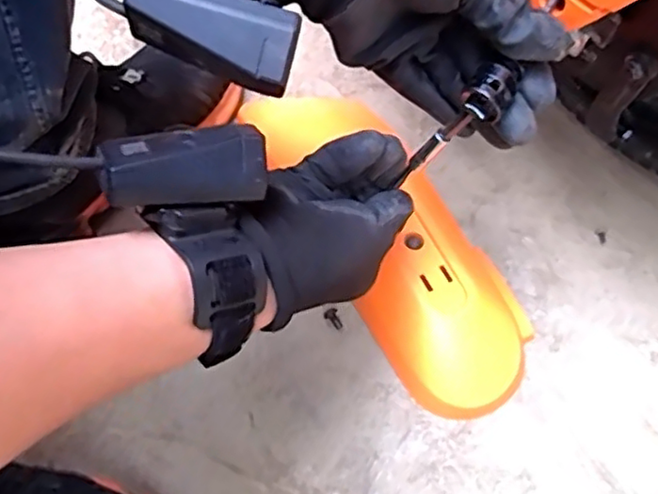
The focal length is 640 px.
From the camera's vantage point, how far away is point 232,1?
259mm

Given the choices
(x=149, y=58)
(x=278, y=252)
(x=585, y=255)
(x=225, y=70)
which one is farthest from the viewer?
(x=149, y=58)

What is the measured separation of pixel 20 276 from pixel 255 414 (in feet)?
0.823

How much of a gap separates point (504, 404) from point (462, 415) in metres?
0.031

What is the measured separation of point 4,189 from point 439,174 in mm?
325

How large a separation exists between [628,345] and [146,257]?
0.354 m

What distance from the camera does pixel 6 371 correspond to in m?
0.220

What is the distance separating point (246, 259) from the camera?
0.938ft

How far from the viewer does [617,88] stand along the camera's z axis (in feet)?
1.264

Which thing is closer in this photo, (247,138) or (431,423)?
(247,138)

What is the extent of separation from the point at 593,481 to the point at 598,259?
0.168 m

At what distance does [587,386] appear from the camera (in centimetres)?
44.7

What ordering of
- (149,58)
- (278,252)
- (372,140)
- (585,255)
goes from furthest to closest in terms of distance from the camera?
(149,58) > (585,255) > (372,140) > (278,252)

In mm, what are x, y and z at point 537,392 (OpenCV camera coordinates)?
(149, 104, 449)

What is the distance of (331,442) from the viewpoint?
0.446 metres

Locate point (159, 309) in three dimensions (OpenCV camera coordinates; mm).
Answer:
(-68, 25, 264)

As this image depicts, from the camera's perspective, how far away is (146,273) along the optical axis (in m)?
0.271

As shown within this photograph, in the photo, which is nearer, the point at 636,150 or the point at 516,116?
the point at 516,116

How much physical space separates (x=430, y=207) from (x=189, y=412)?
0.757 feet

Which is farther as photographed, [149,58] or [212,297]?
[149,58]

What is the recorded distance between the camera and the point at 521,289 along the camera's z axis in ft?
1.591

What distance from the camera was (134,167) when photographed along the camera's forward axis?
0.269 metres

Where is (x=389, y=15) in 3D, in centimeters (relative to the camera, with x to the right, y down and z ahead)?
(2.8, -10.6, 29.2)
